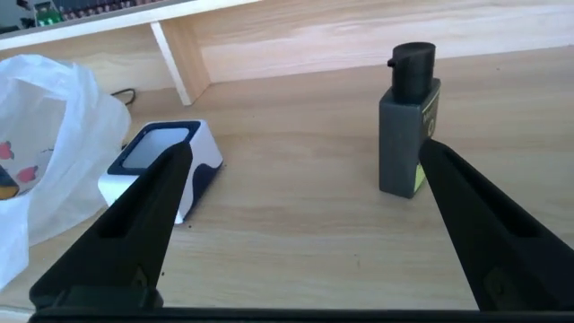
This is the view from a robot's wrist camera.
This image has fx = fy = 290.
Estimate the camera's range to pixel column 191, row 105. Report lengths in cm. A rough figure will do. 56 cm
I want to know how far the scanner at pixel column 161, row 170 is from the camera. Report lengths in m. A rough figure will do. 0.10 m
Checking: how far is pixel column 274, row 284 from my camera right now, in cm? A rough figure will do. 21 cm
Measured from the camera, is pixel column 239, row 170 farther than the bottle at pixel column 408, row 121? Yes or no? yes
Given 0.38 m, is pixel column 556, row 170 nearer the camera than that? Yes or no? yes
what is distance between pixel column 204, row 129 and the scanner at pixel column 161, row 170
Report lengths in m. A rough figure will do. 0.24 m
